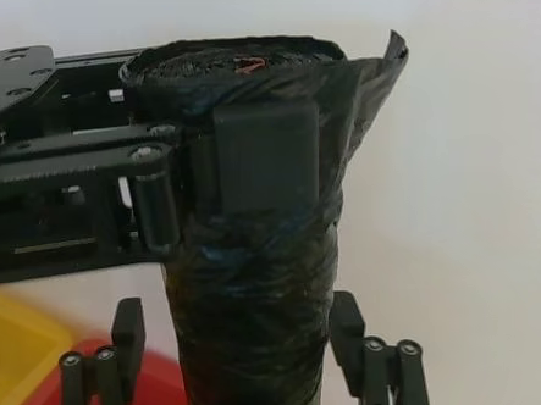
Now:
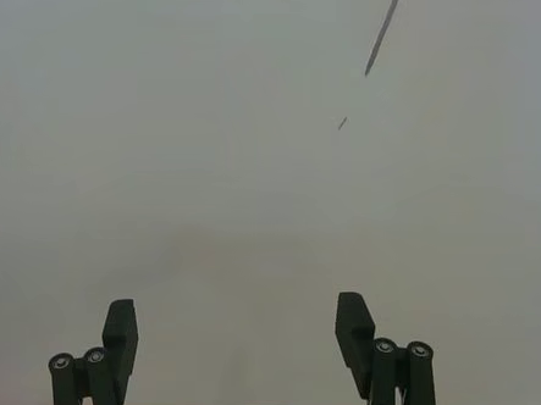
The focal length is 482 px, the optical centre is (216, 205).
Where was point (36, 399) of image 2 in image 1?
out of view
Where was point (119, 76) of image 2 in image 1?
out of view
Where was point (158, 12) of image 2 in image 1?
out of view
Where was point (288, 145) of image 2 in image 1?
out of view
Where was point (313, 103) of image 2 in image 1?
out of view
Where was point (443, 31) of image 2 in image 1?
out of view
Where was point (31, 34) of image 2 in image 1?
out of view
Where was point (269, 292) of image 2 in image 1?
out of view
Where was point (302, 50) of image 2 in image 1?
out of view
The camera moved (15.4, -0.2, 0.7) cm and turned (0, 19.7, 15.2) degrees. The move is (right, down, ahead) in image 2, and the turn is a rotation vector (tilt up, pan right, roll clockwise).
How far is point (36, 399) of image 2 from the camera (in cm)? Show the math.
In image 1: out of view, so can't triangulate
Estimated depth: about 31.7 cm
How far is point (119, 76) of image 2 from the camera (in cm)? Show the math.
In image 1: out of view, so can't triangulate
Estimated depth: about 21.3 cm
